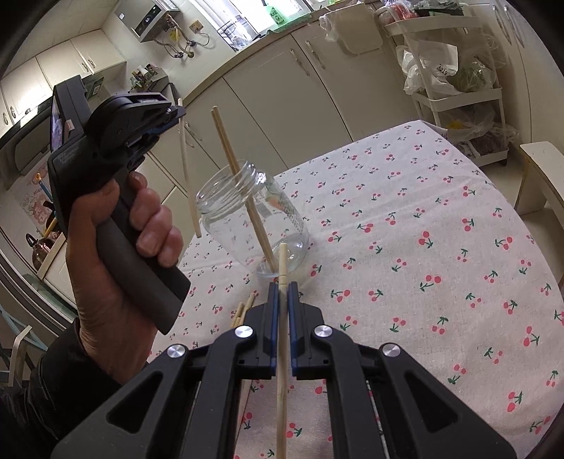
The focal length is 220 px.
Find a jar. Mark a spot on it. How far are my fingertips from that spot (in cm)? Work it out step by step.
Where the fingertips would meet: at (285, 296), depth ≈ 12.9 cm
Jar: at (220, 201), depth ≈ 17.7 cm
Ahead = object depth − fingertip depth = 17.7 − 12.9 = 4.8 cm
Right of the fingertips ≈ -5.5 cm
Down from the fingertips ≈ -6.6 cm
Distance = √(ahead² + right² + down²) = √(4.8² + (-5.5)² + (-6.6)²) = 9.8 cm
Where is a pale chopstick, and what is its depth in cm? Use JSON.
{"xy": [257, 225], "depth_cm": 18.9}
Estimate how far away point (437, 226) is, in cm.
16.4
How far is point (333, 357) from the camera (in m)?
0.065
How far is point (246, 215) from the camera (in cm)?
18.3
